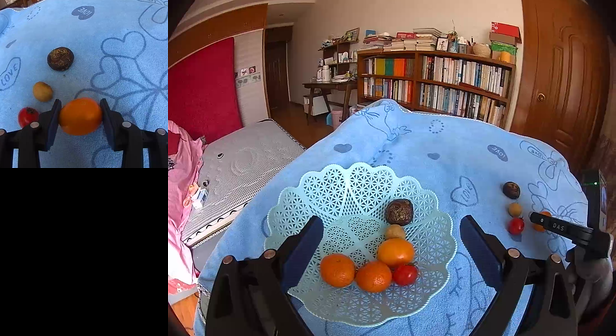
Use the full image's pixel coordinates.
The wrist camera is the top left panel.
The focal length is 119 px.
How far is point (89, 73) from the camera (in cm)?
16.2
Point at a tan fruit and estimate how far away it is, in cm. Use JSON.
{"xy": [42, 91], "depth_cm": 14.2}
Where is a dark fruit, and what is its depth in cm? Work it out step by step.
Location: (60, 58)
Opposite edges: (51, 68), (70, 49)
Span in the image = sqrt((70 - 51)^2 + (68 - 49)^2) = 27 px
Real span: about 4.0 cm
Depth = focal length * real span / span in the image = 119 * 4.0 / 27 = 17.6 cm
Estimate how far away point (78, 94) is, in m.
0.148
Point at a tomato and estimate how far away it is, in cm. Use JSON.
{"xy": [27, 116], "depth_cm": 12.0}
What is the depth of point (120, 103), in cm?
12.6
